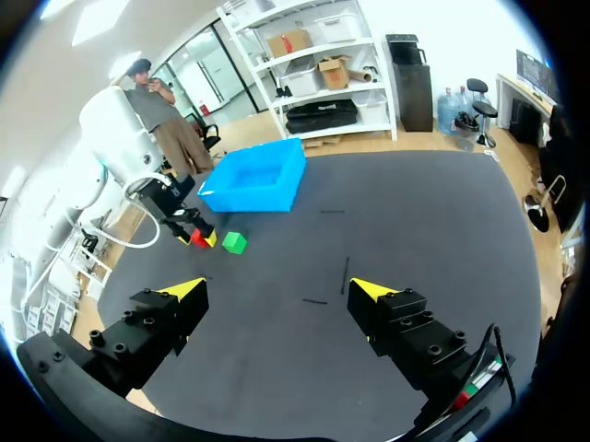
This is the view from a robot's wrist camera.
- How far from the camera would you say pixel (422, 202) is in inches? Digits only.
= 10.9
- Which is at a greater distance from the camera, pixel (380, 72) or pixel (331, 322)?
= pixel (380, 72)
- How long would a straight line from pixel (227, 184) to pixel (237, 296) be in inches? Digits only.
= 12.3
